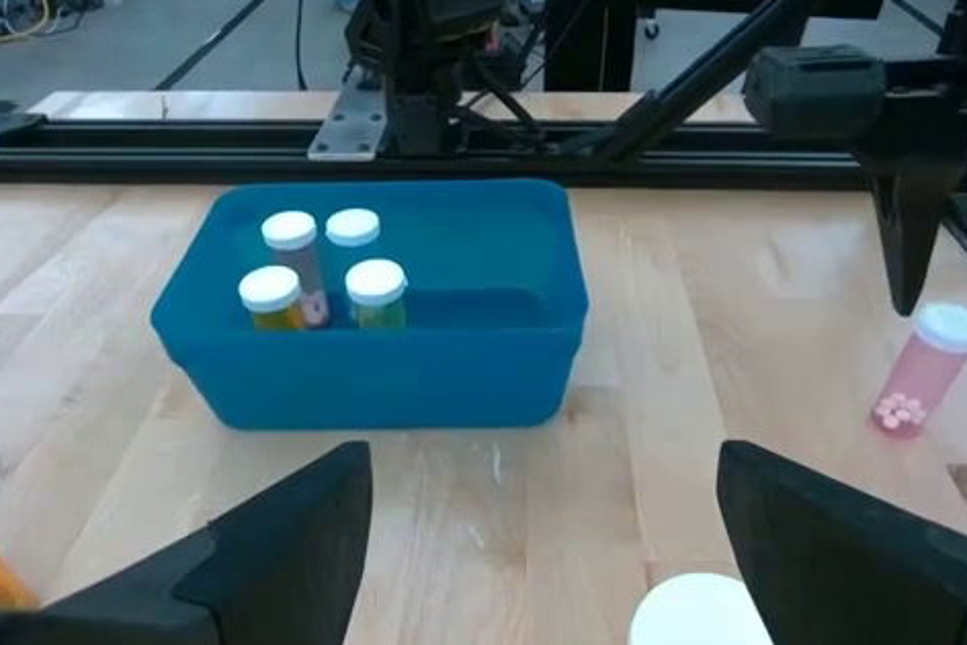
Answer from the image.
the pink bottle at [925, 373] approach-axis distance ahead of gripper: 0.171 metres
the blue bin at [382, 381] depth value: 0.290 metres
the blue bin at [382, 381] L/R of the jaws: left
